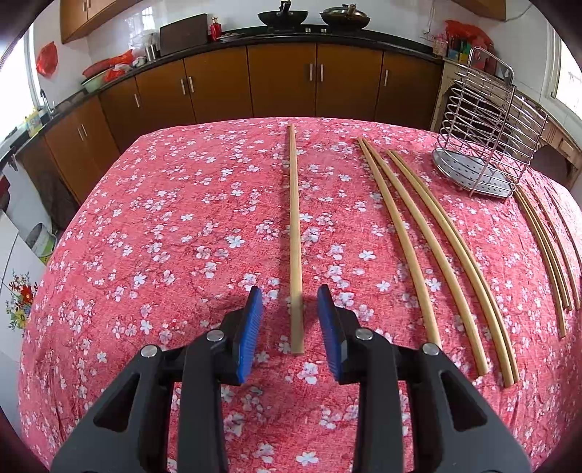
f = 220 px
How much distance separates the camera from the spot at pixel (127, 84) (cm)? 89.8 cm
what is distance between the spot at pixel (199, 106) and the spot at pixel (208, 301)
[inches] 54.7 in
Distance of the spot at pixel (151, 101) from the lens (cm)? 103.5 cm
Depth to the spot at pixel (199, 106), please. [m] 1.120 m
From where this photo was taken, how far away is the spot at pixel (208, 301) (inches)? 4.9 in
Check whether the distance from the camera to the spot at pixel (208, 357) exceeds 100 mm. No
